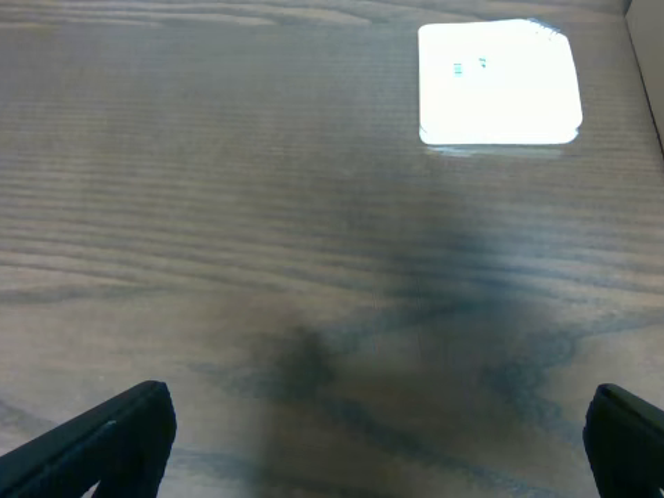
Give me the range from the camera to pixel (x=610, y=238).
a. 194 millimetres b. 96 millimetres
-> a
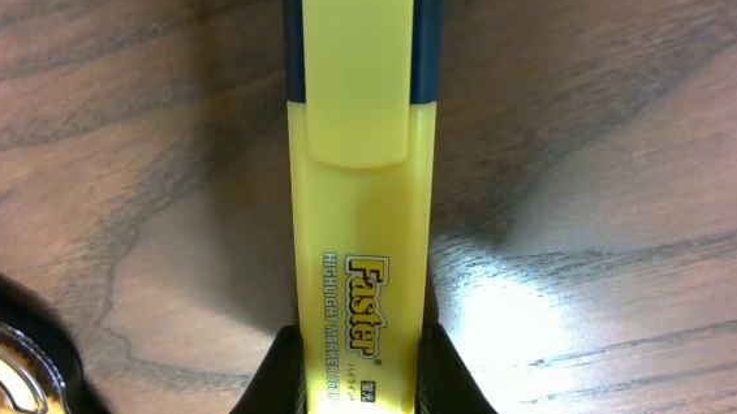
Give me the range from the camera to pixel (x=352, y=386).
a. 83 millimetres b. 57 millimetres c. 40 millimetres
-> a
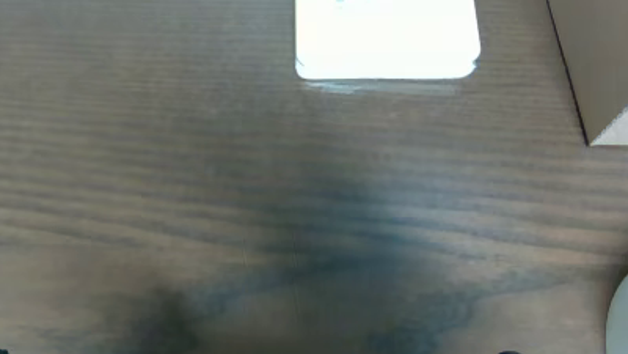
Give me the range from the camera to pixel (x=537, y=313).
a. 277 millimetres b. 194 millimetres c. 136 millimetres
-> b
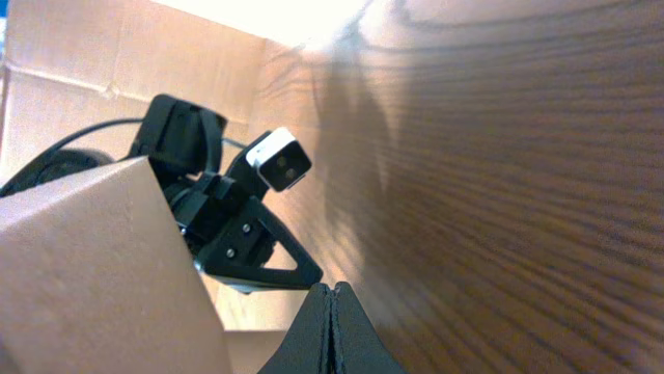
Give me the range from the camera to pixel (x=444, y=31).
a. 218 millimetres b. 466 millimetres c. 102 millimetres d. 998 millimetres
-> a
